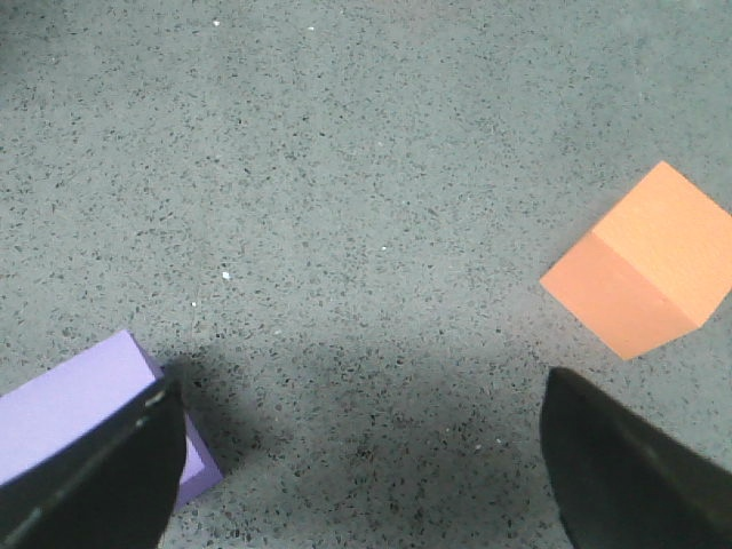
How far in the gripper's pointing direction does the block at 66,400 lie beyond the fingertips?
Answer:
roughly 6.9 centimeters
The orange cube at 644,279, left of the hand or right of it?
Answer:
right
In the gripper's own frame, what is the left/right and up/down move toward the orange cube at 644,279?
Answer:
11.9 centimeters right, 2.3 centimeters down
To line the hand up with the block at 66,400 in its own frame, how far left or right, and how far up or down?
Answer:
10.6 centimeters left, 4.4 centimeters down
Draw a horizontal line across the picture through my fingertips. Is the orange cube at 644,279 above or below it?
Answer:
above
